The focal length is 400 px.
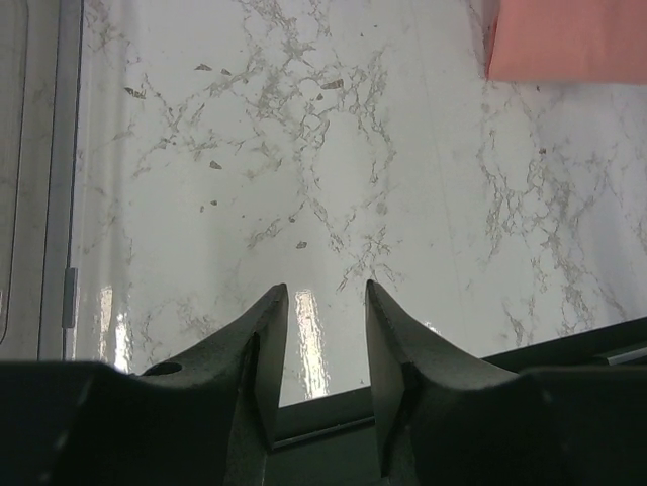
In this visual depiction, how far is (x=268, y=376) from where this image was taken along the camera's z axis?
9.9 centimetres

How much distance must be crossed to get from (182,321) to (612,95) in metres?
0.631

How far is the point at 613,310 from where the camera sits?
50.0 centimetres

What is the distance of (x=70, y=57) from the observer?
31.8 centimetres

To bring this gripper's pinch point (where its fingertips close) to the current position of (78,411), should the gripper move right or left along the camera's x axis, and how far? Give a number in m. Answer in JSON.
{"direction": "left", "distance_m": 0.019}

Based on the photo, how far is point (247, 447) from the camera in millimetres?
76

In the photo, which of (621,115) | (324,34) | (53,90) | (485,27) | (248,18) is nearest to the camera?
(53,90)

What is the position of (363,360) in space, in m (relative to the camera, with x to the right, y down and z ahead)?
(0.032, 0.110, 0.374)

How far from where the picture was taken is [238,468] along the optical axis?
0.241 ft

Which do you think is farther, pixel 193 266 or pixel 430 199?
pixel 430 199

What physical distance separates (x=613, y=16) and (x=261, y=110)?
0.407 metres

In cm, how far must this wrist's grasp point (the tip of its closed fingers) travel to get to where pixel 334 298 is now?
22.5

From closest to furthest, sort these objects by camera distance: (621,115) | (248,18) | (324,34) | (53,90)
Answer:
1. (53,90)
2. (248,18)
3. (324,34)
4. (621,115)

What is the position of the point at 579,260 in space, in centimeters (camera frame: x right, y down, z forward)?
(31.3, 2.0, 49.0)

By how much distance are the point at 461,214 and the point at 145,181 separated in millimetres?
318

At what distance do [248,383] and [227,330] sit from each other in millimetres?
25

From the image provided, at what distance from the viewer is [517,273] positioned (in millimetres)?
452

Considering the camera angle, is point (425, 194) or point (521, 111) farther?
point (521, 111)

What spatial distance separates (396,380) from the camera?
0.077 metres

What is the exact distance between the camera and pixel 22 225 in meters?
0.293

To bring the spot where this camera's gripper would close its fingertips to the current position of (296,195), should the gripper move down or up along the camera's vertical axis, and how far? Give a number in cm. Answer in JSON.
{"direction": "up", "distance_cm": 6.4}

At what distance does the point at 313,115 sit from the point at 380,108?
0.250 ft

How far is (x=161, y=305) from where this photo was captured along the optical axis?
1.048ft

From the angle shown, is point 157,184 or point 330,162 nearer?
point 157,184

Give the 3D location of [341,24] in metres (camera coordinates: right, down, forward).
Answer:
(0.013, -0.230, 0.412)

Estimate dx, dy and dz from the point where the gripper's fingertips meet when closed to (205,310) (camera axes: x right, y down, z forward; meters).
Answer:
(-0.102, 0.036, 0.182)

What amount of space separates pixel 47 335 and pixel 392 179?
12.93 inches
